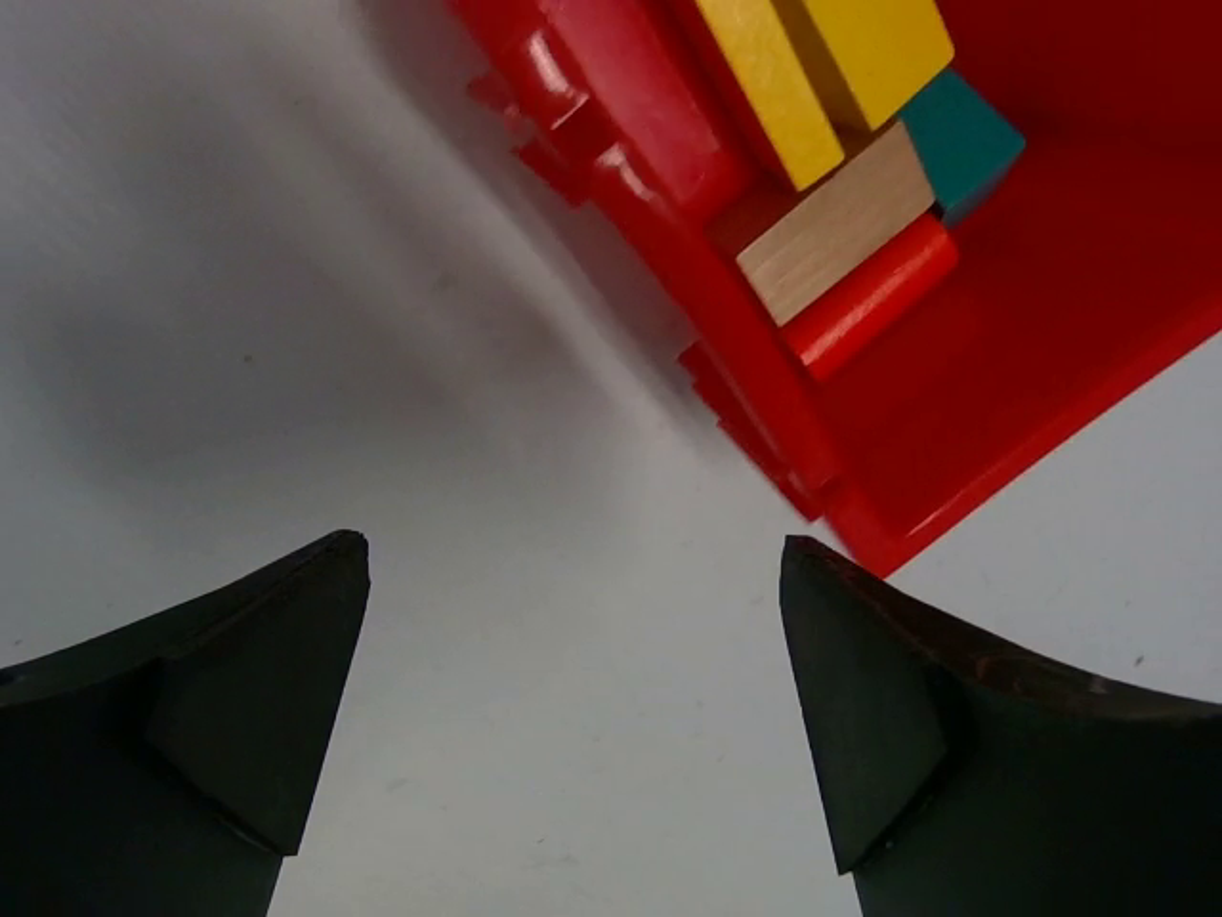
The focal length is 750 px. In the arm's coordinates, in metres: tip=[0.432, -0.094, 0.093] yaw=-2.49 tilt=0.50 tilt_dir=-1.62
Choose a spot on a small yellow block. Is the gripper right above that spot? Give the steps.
Small yellow block: at (749, 33)
Where the gripper would land: (490, 401)
Offset right in the picture: about 0.056 m
Offset up in the picture: about 0.090 m
Picture right, in the arm's axes = (cos(yaw), sin(yaw)) = (cos(-2.49), sin(-2.49)) = (-0.795, -0.606)
Picture up, in the arm's axes = (-sin(yaw), cos(yaw)) = (0.606, -0.795)
Move = offset right * picture right + offset up * picture up = 0.056 * (-0.795, -0.606) + 0.090 * (0.606, -0.795) = (0.010, -0.105) m
Goal = tip + move = (0.432, -0.094) + (0.010, -0.105) = (0.442, -0.199) m
Distance to move = sqrt(0.010^2 + (-0.105)^2) = 0.105 m
Lined up (within 0.02 m)? 0.105 >= 0.02, so no
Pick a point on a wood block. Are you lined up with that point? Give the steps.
Wood block: at (795, 243)
Where the gripper would land: (490, 401)
Offset right in the picture: about 0.074 m
Offset up in the picture: about 0.044 m
Picture right, in the arm's axes = (cos(yaw), sin(yaw)) = (cos(-2.49), sin(-2.49)) = (-0.795, -0.606)
Picture up, in the arm's axes = (-sin(yaw), cos(yaw)) = (0.606, -0.795)
Move = offset right * picture right + offset up * picture up = 0.074 * (-0.795, -0.606) + 0.044 * (0.606, -0.795) = (-0.032, -0.080) m
Goal = tip + move = (0.432, -0.094) + (-0.032, -0.080) = (0.400, -0.174) m
Distance to move = sqrt((-0.032)^2 + (-0.080)^2) = 0.086 m
Lined up (within 0.02 m)? 0.086 >= 0.02, so no
